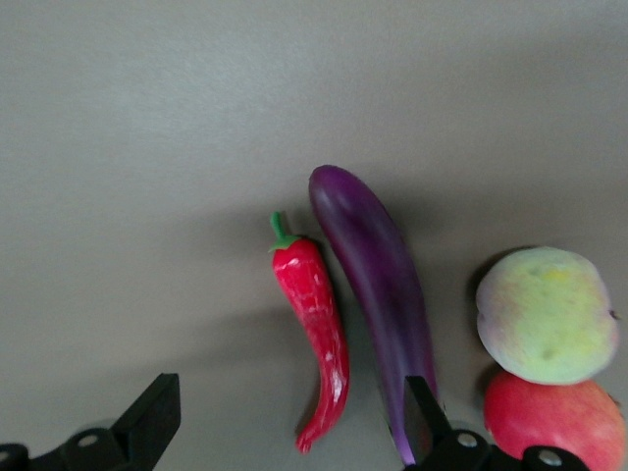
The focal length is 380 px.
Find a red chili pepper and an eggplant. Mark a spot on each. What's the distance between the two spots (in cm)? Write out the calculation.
Red chili pepper: at (299, 269), depth ≈ 22.9 cm
Eggplant: at (367, 244), depth ≈ 21.3 cm
Offset in the image plane ≈ 4.1 cm
Depth offset = 22.9 − 21.3 = 1.6 cm
Total distance = √(offset in the image plane² + depth offset²) = √(4.1² + 1.6²) = 4.4 cm
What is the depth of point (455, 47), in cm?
22.5
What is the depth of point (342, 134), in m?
0.23
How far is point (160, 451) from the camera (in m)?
0.13
